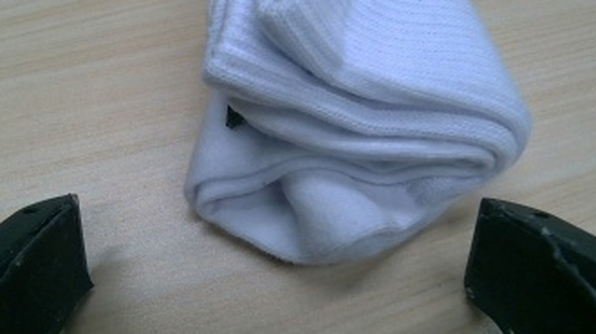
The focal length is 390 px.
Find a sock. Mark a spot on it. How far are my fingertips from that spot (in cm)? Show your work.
Where the fingertips would meet: pixel (273, 217), depth ~ 11.4 cm
Sock: pixel (358, 111), depth ~ 8.0 cm
Ahead = object depth - fingertip depth = 8.0 - 11.4 = -3.4 cm
Right of the fingertips ~ 1.4 cm
Down from the fingertips ~ -2.4 cm
Distance = sqrt(ahead**2 + right**2 + down**2) = sqrt((-3.4)**2 + 1.4**2 + (-2.4)**2) = 4.4 cm
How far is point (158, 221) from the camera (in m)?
0.105
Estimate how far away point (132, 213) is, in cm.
10.6
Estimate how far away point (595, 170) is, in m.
0.111
